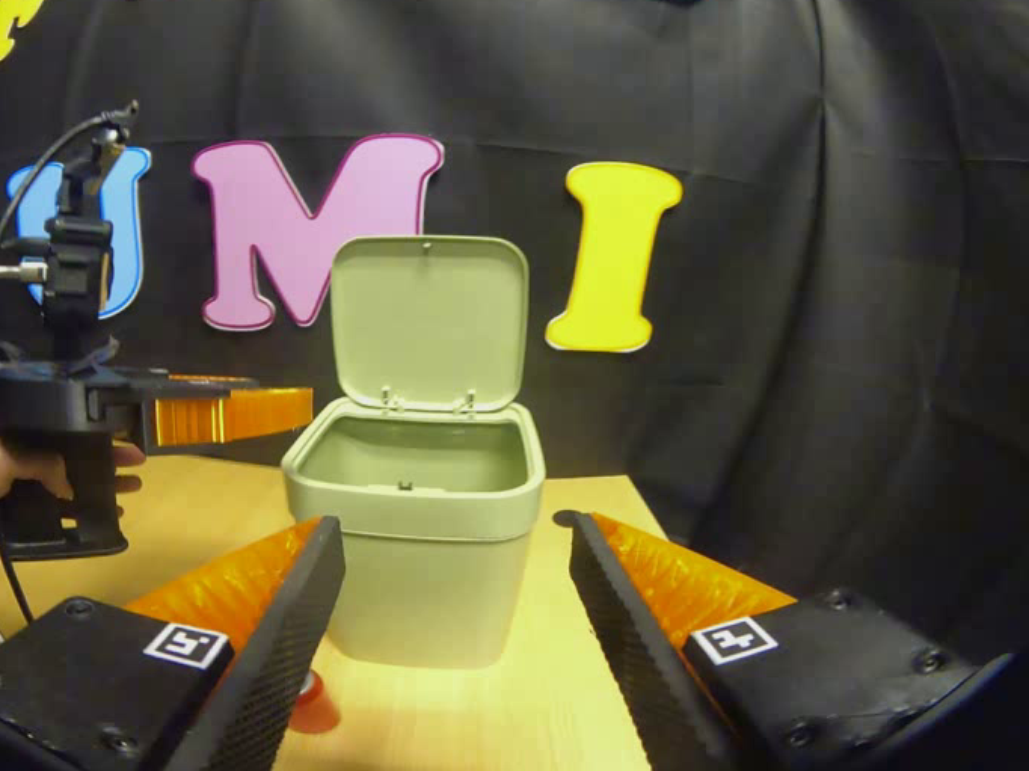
Q1. What would you say the width of the bin lid is (millimetres)?
A1. 194

